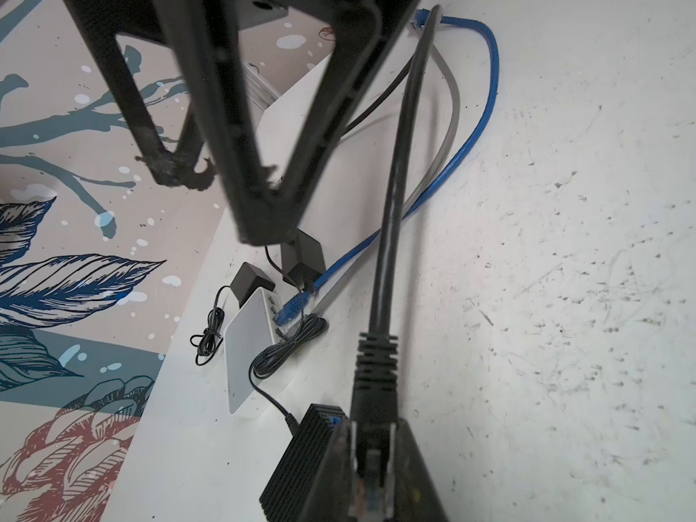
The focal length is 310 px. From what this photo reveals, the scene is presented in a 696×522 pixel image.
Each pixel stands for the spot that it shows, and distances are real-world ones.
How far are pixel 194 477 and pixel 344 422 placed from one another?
308mm

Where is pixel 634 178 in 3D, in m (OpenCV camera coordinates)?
(0.150, -0.041, 0.149)

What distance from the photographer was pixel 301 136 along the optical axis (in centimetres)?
9.0

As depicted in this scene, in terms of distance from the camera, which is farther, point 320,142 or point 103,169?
point 103,169

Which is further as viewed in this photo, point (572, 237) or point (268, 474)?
point (268, 474)

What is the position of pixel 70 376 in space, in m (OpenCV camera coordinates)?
(-0.385, 0.151, 0.464)

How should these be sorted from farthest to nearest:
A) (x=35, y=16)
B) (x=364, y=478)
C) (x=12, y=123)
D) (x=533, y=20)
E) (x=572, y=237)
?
(x=35, y=16), (x=12, y=123), (x=533, y=20), (x=572, y=237), (x=364, y=478)

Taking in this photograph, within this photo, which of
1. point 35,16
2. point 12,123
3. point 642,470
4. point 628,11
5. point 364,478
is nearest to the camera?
point 364,478

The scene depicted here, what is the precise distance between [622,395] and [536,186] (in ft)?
0.380

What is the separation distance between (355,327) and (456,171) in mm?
141

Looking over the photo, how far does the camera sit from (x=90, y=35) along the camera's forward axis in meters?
0.128

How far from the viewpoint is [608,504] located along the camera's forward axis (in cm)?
11.3

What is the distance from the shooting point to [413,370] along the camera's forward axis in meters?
0.195

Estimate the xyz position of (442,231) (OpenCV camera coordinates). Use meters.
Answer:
(0.071, -0.021, 0.223)

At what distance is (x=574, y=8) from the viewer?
0.722ft

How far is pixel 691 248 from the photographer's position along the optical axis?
0.406 ft

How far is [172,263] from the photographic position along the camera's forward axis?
578 millimetres

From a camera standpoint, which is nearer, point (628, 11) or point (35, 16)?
point (628, 11)

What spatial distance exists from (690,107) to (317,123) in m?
0.196

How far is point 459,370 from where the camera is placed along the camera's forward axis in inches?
6.85

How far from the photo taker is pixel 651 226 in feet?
0.448

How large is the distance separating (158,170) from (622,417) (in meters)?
0.230

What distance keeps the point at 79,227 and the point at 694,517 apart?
676 millimetres
